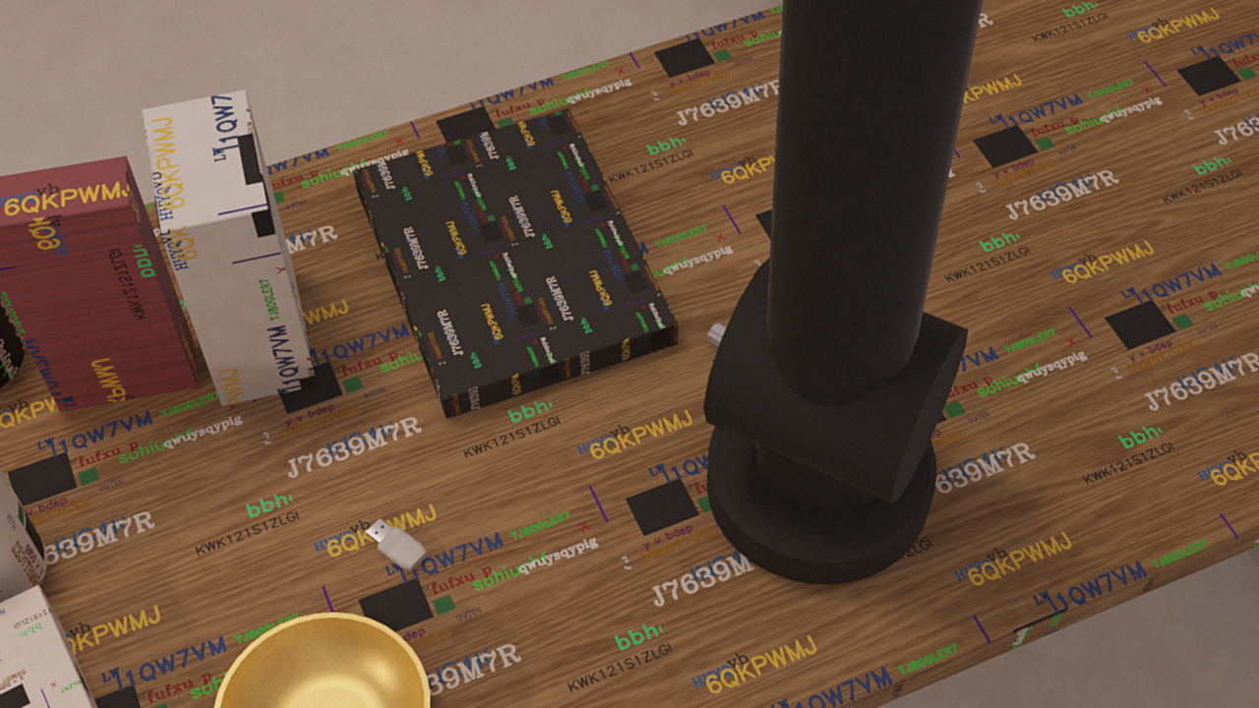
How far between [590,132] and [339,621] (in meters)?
0.421

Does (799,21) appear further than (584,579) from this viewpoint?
No

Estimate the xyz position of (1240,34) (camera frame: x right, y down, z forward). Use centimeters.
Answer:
(45.4, -23.7, 127.8)

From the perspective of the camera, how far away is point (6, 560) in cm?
96.9

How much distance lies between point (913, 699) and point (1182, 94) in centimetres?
75.5

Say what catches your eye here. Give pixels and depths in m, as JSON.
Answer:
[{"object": "box", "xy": [512, 262], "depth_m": 1.127}]

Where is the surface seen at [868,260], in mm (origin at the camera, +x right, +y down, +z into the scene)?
(109, -43, 789)

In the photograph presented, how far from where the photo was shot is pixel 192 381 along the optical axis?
3.583ft

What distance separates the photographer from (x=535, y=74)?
227.5cm

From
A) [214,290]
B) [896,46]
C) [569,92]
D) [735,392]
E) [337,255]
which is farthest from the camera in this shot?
[569,92]

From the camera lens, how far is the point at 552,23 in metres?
2.331

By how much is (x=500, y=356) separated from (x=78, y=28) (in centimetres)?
148.1

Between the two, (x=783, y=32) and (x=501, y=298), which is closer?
(x=783, y=32)

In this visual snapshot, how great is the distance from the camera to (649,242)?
1.166 m

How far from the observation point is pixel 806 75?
703mm

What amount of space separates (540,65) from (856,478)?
1.451 metres

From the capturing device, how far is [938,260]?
1.156m

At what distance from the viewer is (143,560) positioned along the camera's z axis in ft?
3.370
